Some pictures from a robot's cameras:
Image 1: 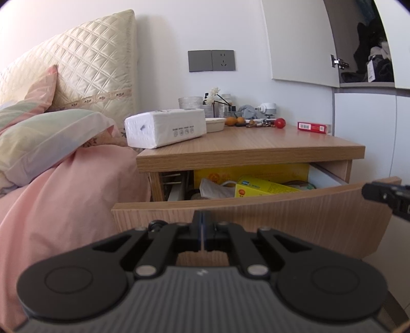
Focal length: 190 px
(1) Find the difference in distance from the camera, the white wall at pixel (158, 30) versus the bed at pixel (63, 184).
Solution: 32.3 cm
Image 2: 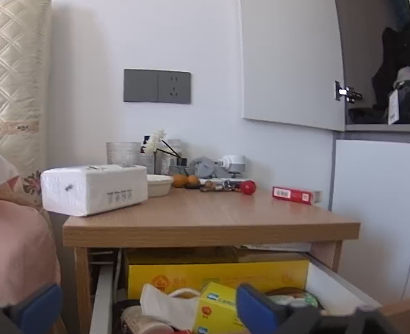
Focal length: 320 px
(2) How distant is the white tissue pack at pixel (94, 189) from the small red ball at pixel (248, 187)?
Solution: 33.1 cm
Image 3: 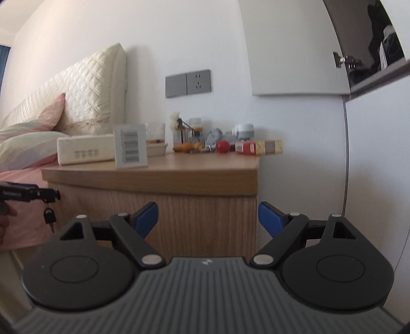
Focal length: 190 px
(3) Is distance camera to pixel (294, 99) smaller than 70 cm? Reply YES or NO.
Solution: YES
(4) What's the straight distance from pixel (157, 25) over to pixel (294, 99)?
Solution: 62.5 cm
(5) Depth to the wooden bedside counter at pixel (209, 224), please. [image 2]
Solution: 35.7 cm
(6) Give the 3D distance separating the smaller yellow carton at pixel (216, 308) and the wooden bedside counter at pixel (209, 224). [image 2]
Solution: 9.6 cm
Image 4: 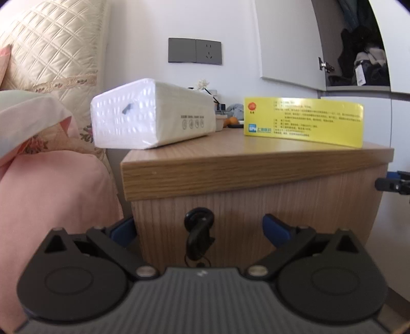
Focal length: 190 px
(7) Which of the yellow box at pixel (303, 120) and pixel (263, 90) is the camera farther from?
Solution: Pixel (263, 90)
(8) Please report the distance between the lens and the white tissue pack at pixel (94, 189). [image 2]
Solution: 36.3 cm
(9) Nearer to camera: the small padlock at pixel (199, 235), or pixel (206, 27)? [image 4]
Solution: The small padlock at pixel (199, 235)
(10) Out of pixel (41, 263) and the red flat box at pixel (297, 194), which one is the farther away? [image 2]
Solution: The red flat box at pixel (297, 194)
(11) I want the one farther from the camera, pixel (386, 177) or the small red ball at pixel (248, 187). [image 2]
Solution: Pixel (386, 177)
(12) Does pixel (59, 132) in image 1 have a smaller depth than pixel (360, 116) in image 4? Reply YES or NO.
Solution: NO
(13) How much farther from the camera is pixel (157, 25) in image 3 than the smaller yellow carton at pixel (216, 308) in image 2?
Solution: 34.1 cm
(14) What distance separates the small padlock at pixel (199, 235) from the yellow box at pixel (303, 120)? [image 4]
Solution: 17.9 cm
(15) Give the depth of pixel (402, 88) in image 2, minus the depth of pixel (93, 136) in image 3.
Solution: 41.8 cm
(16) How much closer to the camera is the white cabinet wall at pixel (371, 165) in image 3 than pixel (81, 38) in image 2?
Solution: 34.4 cm
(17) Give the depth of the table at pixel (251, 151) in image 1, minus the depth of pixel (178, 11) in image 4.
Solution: -18.7 cm
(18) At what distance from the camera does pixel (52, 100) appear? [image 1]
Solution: 43.7 cm
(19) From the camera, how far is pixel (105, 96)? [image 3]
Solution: 60.3 cm
